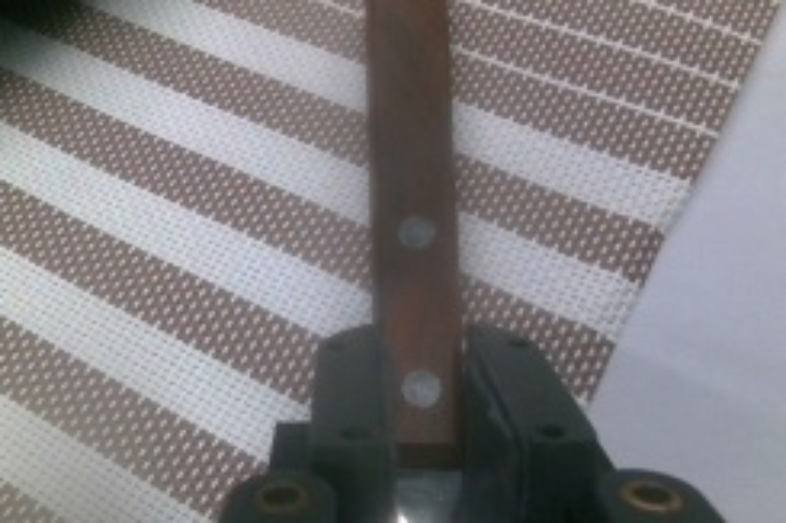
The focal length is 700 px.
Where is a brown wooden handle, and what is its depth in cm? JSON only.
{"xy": [418, 309], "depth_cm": 9.3}
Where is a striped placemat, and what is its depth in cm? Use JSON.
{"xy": [27, 258], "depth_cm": 12.6}
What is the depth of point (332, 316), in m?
0.12
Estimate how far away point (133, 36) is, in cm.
14.6
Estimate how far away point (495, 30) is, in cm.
13.9
